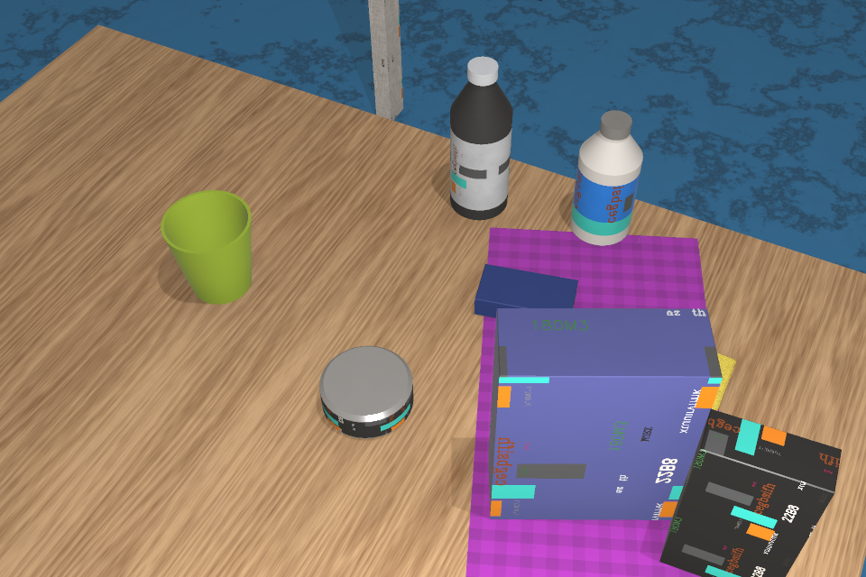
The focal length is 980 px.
**Question:** Which of these two is further from the camera: the box near 597,410, the can near 366,391? Reply in plain English.
**Answer:** The can is more distant.

**Question:** depth from camera for the bottle near 606,182
Reply in plain English.
**Answer:** 98.0 cm.

**Question:** Range to pixel 824,425? Reply in plain English.
**Answer:** Approximately 89.7 cm.

**Question:** If I'm looking through this camera, how far away is pixel 849,137? Reply in plain English.
**Answer:** The camera is 253.3 cm from pixel 849,137.

**Question:** State how much farther from the camera pixel 654,12 is than pixel 621,296. Reply in plain English.
**Answer:** 191.5 cm behind.

**Question:** Is it pixel 62,424 or pixel 600,358 that's closer to the camera? Reply in plain English.
**Answer:** It's pixel 600,358.

